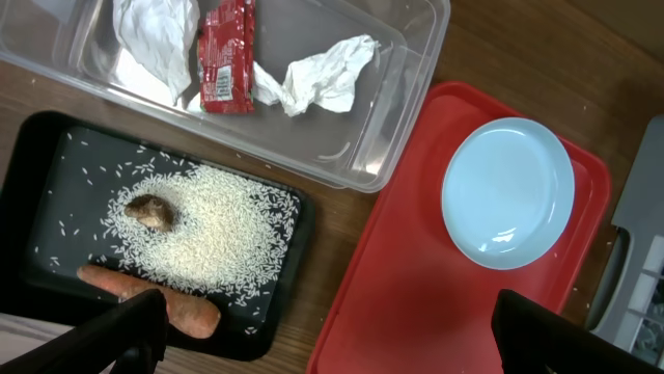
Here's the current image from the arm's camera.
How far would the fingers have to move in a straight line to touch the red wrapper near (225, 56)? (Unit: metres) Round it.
about 0.30 metres

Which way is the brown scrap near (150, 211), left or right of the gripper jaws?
left

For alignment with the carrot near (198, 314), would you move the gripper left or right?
left

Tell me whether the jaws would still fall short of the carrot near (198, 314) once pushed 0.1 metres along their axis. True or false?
true

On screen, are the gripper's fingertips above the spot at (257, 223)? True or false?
false

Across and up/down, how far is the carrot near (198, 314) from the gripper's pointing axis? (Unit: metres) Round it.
left by 0.13 metres / down by 0.19 metres

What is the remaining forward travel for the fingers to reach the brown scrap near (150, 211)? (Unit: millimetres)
about 205 millimetres

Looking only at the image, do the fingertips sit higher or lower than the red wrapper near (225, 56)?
lower

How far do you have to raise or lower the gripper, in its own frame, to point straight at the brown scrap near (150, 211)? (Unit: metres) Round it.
down by 0.09 metres

